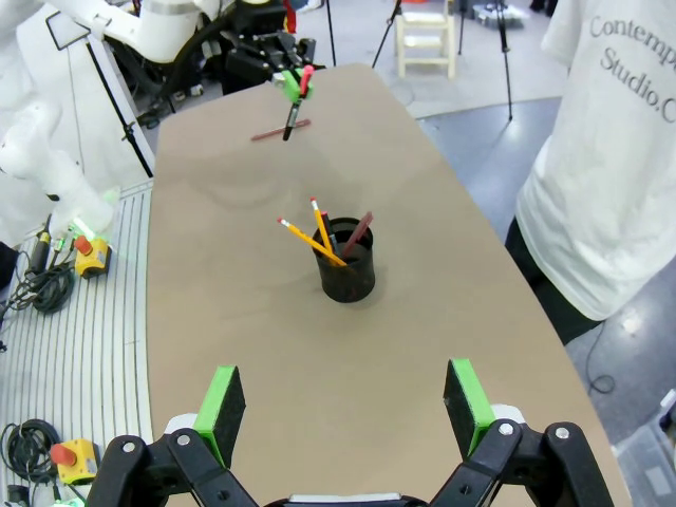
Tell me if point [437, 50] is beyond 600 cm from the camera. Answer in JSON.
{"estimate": false}
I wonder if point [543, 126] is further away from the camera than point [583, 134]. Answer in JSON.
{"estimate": true}
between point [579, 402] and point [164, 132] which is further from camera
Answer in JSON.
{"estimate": "point [164, 132]"}
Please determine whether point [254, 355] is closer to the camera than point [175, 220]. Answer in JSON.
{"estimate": true}
